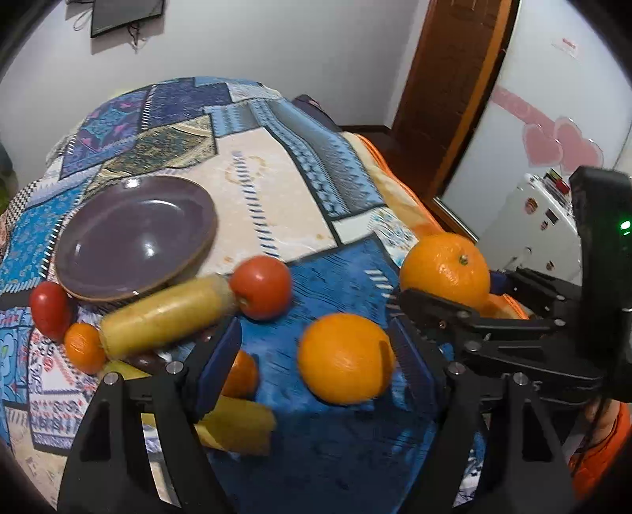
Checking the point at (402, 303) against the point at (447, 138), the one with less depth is the point at (402, 303).
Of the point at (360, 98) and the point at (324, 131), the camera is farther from the point at (360, 98).
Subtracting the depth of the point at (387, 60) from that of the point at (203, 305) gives -129.0 centimetres.
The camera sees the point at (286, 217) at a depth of 24.9 centimetres.
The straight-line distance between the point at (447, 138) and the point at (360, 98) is 76.7 centimetres.
